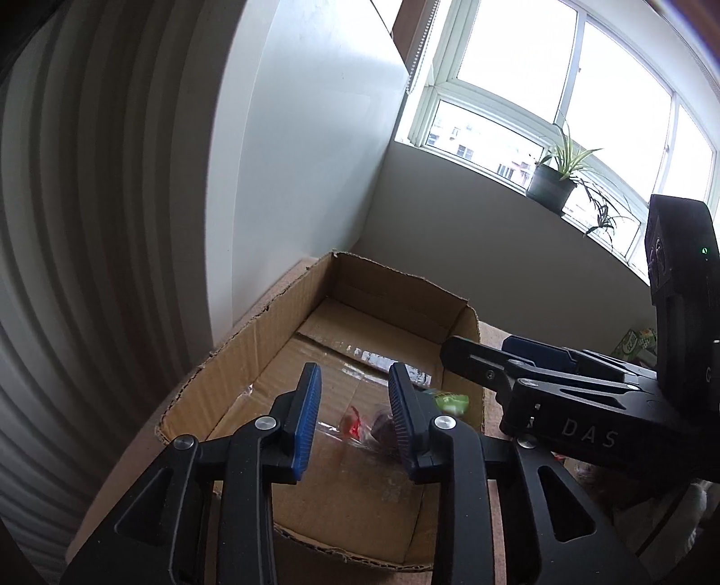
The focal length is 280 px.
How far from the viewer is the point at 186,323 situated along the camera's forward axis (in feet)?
0.728

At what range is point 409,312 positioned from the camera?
30.7 centimetres

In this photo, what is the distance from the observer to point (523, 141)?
1114 mm

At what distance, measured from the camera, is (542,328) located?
801mm

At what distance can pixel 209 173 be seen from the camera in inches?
5.56

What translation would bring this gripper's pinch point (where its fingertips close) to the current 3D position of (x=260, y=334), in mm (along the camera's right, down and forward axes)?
(-69, -9, 64)

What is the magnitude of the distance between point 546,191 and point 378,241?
0.545 m

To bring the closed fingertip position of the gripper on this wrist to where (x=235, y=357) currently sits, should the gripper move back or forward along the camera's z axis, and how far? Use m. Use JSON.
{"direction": "forward", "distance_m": 0.036}

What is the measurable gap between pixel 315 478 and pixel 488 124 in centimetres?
161.8

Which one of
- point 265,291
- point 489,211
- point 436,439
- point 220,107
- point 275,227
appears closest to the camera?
point 436,439

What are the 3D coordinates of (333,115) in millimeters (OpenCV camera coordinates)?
(-26, -227, 289)

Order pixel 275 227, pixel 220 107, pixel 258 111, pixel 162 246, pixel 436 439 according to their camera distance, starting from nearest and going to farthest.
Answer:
pixel 436 439 → pixel 220 107 → pixel 258 111 → pixel 162 246 → pixel 275 227

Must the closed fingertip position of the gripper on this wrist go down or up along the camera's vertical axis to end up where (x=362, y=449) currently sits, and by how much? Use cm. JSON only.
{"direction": "down", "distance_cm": 7.5}

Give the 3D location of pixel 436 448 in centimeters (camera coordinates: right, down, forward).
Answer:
(2.4, 4.4, 7.0)

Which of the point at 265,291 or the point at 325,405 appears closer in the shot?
the point at 325,405

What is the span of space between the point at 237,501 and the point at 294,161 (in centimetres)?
28.7

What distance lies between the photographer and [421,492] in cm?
16.0

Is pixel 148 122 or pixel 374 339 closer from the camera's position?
pixel 148 122

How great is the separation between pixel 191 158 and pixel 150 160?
0.053 meters

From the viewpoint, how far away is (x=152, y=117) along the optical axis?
0.126 meters

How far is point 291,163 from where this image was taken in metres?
0.255

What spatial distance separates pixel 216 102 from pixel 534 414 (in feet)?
0.674

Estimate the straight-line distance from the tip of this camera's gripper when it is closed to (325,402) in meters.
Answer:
0.097

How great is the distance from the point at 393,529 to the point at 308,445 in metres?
0.124

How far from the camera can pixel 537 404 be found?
67mm

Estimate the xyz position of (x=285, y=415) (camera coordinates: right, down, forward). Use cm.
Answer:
(-2.3, 3.8, 8.4)
